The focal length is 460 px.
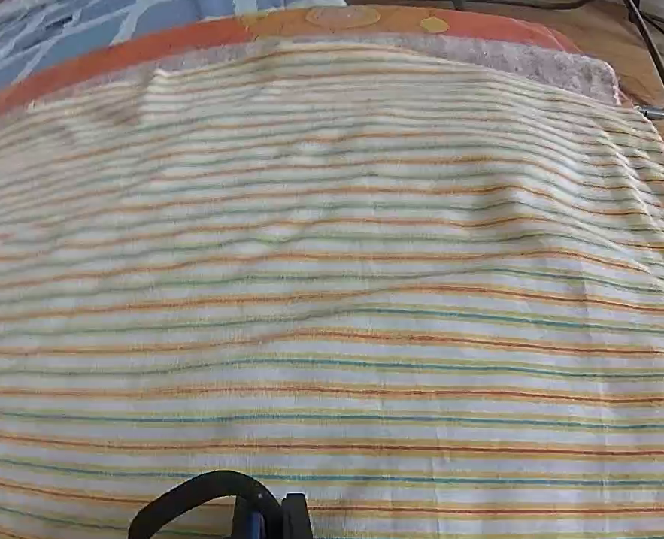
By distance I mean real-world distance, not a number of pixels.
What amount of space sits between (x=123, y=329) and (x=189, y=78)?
0.176 meters

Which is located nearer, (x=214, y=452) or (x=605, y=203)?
(x=214, y=452)

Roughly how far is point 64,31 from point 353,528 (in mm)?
752

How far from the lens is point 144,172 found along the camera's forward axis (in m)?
0.208

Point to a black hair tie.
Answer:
(168, 514)

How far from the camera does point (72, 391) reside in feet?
0.458

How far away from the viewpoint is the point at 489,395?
134mm

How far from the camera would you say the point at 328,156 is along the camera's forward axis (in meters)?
0.203

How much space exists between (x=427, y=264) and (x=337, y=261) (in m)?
0.032

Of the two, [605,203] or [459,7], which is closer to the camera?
[605,203]

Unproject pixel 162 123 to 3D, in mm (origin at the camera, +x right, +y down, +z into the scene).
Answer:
(-87, -83, 233)

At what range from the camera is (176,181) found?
0.660 feet

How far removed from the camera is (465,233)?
173mm

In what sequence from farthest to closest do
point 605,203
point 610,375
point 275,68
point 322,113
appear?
1. point 275,68
2. point 322,113
3. point 605,203
4. point 610,375

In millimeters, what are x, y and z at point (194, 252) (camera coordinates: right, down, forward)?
(-52, -7, 174)

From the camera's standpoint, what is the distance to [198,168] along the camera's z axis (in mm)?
206

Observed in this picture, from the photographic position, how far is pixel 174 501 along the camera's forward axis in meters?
0.098

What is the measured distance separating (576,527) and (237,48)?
0.999ft
